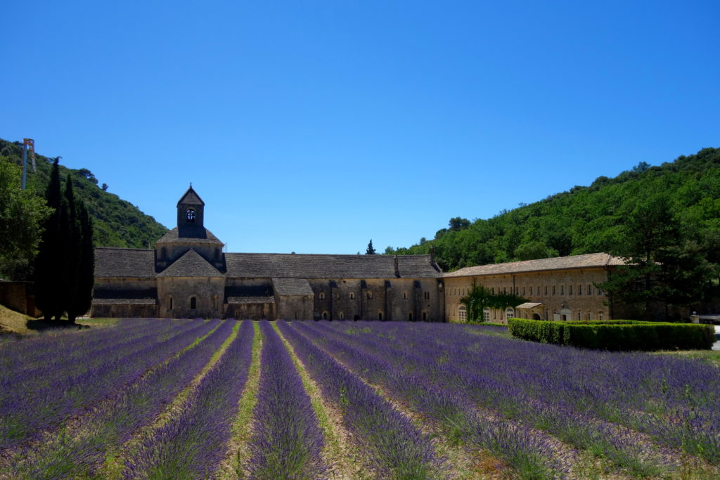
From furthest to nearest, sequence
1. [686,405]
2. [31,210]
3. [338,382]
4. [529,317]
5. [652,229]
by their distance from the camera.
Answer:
[529,317] → [652,229] → [31,210] → [338,382] → [686,405]

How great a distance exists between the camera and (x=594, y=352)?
15641 mm

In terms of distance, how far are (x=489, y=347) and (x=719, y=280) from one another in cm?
3600

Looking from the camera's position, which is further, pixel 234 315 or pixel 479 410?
pixel 234 315

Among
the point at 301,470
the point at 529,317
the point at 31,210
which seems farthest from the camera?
the point at 529,317

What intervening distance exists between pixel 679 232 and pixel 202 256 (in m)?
36.8

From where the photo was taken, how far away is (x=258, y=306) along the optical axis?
4056 centimetres

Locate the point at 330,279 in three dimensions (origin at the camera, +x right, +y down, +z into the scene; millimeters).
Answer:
(-2828, 3815, 45188)

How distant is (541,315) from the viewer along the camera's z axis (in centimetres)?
3306

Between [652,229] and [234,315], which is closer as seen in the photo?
[652,229]

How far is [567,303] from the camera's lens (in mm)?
30719

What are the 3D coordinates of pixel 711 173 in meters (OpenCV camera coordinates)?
(41.03, -7.71, 54.38)

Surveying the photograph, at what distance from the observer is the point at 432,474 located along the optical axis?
4852 mm

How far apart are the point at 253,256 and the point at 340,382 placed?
124 ft

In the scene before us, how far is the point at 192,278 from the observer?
38.9m

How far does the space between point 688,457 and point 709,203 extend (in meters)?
54.0

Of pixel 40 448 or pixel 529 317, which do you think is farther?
pixel 529 317

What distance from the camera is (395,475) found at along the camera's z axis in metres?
4.91

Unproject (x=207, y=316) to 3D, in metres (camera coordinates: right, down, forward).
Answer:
(-12.71, 6.37, 38.75)

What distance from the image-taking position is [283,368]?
11531 millimetres

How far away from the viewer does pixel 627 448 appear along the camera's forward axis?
5594 mm

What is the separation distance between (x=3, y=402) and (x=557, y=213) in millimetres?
81642

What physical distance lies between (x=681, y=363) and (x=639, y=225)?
16.8 metres
